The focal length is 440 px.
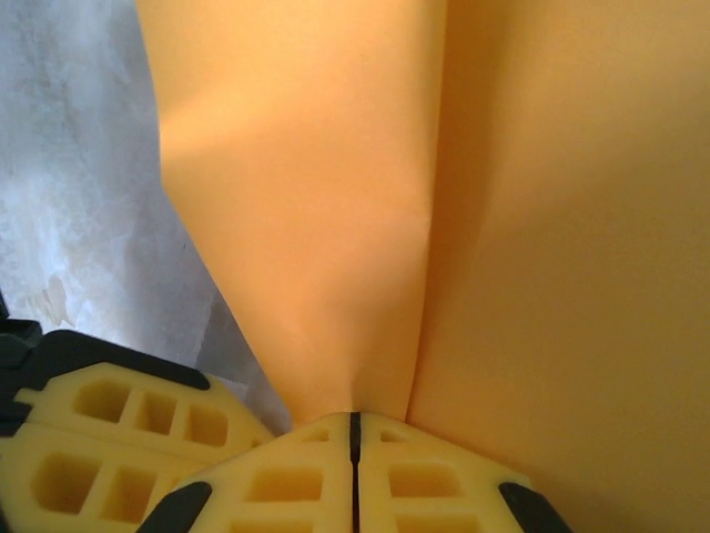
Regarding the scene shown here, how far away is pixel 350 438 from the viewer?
0.078 metres

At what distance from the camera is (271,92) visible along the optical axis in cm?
8.5

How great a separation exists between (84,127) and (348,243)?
0.134m

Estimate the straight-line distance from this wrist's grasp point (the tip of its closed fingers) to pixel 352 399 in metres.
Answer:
0.008

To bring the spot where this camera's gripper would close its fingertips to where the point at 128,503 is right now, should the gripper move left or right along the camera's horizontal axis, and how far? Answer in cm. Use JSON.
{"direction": "left", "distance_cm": 4.6}

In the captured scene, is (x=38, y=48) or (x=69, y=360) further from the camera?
(x=38, y=48)

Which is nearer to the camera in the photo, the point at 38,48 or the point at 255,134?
the point at 255,134

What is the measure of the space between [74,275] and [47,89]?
80 mm

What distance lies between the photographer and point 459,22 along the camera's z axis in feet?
0.206

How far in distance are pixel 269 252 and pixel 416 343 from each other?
4.1 centimetres

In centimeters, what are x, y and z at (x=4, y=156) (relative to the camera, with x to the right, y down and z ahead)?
(-19.2, -6.3, 23.6)

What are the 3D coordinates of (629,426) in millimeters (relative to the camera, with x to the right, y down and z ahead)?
(38, 22, 60)

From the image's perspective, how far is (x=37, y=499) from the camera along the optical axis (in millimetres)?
75

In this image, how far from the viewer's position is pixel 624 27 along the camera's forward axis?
0.171 feet

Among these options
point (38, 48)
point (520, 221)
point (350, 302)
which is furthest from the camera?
point (38, 48)

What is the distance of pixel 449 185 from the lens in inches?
2.83

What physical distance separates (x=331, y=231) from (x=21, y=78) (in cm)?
19.8

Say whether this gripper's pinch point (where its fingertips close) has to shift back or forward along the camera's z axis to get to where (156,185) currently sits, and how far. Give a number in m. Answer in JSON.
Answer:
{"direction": "forward", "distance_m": 0.041}

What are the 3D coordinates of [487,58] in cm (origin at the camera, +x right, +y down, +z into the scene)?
(1.9, -3.1, 6.2)

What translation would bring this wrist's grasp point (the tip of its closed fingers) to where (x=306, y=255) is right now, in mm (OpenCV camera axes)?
(-11, -39, 0)

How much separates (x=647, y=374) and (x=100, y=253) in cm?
18.4

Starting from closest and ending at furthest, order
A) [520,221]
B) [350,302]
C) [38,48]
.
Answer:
1. [520,221]
2. [350,302]
3. [38,48]

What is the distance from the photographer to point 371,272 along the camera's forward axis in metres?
0.084

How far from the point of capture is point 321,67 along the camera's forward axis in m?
0.076

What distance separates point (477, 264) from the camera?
0.071 meters

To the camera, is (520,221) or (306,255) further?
(306,255)
